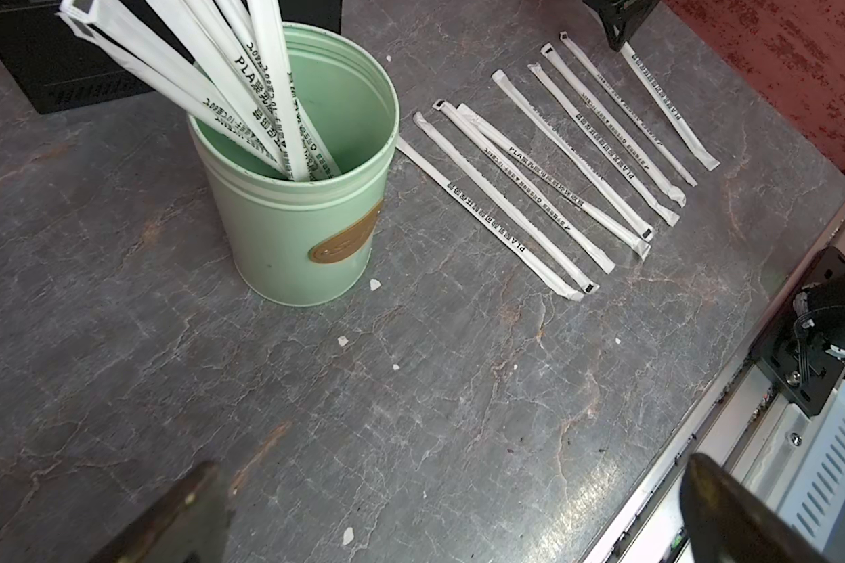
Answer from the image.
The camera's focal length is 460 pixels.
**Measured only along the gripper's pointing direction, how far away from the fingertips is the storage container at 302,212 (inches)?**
5.8

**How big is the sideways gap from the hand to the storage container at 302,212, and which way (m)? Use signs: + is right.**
-0.077

